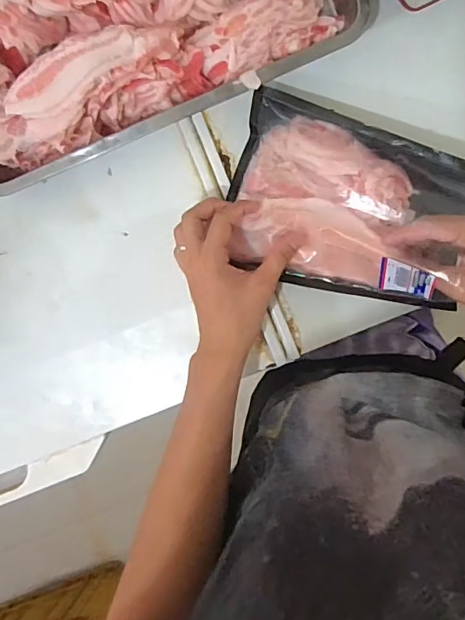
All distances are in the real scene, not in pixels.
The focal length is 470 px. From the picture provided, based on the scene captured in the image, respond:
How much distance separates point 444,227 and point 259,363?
0.784 feet

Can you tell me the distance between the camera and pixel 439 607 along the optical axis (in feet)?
0.82

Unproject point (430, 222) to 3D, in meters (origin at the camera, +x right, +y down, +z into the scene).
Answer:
(0.181, -0.081, 0.408)

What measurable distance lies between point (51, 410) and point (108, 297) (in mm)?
135

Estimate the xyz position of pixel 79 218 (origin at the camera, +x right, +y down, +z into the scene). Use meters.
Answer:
(-0.164, -0.103, 0.516)

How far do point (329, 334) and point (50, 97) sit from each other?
0.37 m

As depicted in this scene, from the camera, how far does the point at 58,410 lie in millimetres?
550

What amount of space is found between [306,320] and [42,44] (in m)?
0.40

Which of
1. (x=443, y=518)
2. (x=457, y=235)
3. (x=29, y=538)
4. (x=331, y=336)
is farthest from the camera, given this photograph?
(x=29, y=538)

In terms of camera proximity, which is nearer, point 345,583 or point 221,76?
point 345,583

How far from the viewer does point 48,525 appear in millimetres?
1720

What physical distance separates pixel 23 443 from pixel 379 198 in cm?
46.9

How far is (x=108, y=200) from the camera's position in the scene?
0.51 meters

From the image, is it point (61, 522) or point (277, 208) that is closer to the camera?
point (277, 208)

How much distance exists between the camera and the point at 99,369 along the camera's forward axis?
1.759 ft

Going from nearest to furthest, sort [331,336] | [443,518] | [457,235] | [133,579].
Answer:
[443,518] → [457,235] → [133,579] → [331,336]

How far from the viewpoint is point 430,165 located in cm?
42.2

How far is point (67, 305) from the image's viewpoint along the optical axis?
528 mm

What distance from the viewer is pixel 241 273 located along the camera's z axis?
443 mm

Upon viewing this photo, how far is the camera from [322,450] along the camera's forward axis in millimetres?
402

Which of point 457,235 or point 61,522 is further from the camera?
point 61,522

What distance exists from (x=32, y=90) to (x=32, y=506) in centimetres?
159.4

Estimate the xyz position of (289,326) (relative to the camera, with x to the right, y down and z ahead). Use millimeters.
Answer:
(63, 13, 513)
